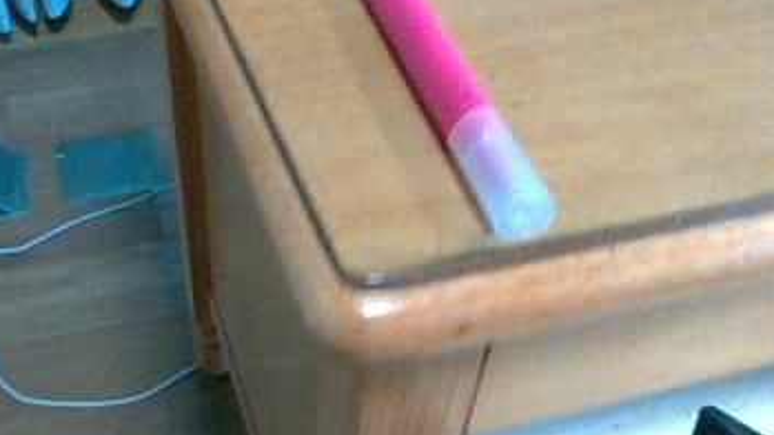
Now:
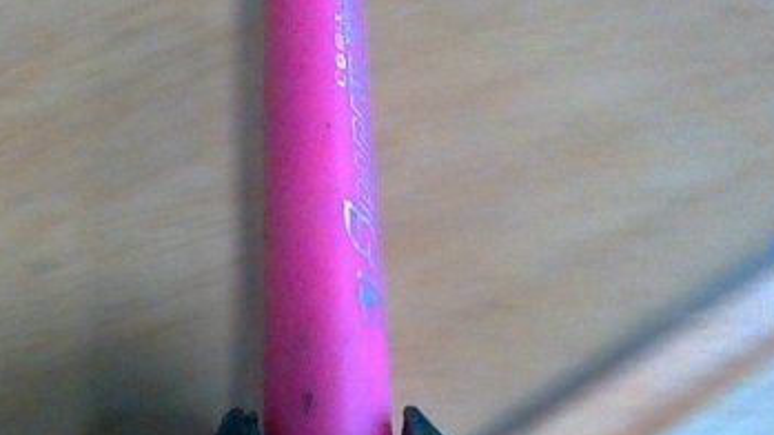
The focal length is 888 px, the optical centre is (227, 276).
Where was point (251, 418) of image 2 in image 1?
on the gripper
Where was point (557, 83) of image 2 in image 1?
out of view
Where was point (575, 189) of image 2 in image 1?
out of view
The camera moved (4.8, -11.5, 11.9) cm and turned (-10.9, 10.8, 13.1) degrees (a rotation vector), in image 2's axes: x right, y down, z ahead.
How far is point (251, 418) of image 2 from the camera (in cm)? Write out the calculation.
In image 1: it moves with the camera, so can't triangulate
Depth ≈ 9.8 cm
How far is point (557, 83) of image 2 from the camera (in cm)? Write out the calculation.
In image 1: out of view, so can't triangulate
Depth ≈ 16.2 cm
